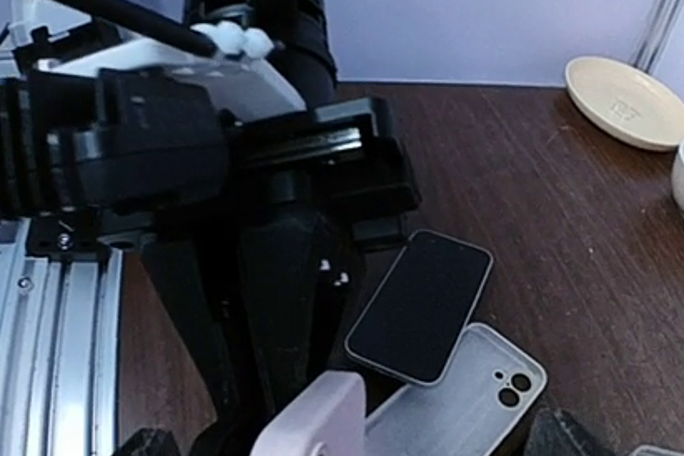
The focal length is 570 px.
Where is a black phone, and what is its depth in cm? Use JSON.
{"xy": [405, 335], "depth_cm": 38.1}
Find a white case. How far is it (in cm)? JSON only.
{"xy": [430, 435], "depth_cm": 33.2}
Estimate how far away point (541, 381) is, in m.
0.367
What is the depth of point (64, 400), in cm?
30.9
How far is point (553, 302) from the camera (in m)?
0.437
